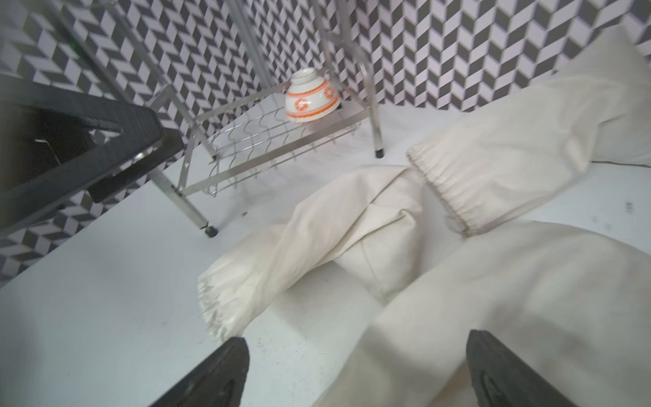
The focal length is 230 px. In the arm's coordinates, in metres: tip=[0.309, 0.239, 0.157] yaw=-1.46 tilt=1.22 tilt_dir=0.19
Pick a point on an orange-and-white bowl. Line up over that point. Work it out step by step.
Orange-and-white bowl: at (313, 99)
Where the gripper would land: (375, 392)
Error right in the image ≈ -0.068 m
Error up in the image ≈ 0.416 m
Image right, in the arm's axes = (cos(yaw), sin(yaw)) = (cos(-1.46), sin(-1.46)) = (0.111, -0.994)
Image up, in the arm's axes = (-sin(yaw), cos(yaw)) = (0.994, 0.111)
Move = error right * image right + error up * image up = -0.068 * (0.111, -0.994) + 0.416 * (0.994, 0.111) = (0.406, 0.114) m
Goal = tip + move = (0.309, 0.239) + (0.406, 0.114) = (0.715, 0.353) m
Length of the move = sqrt(0.406^2 + 0.114^2) = 0.422 m
Lined up before the move (within 0.02 m)? 0.422 >= 0.02, so no
